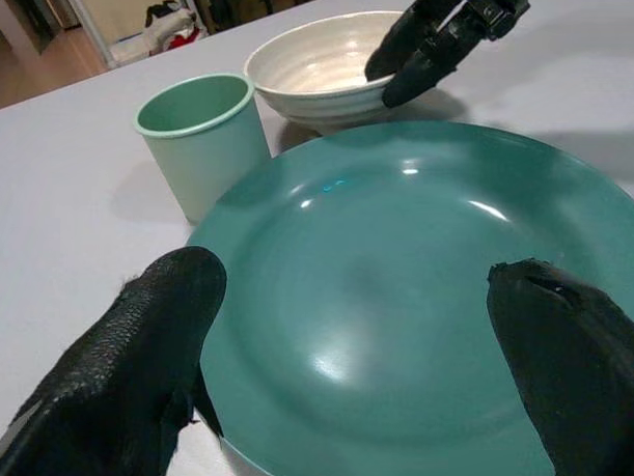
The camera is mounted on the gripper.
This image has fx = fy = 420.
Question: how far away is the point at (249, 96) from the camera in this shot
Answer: approx. 10.8 inches

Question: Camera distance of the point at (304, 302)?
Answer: approx. 9.2 inches

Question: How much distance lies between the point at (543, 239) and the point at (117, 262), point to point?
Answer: approx. 10.6 inches

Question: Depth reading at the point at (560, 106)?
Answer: approx. 13.1 inches

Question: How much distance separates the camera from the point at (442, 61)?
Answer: approx. 10.2 inches

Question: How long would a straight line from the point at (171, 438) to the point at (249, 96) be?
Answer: approx. 9.3 inches

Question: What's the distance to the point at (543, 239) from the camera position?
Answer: approx. 9.2 inches

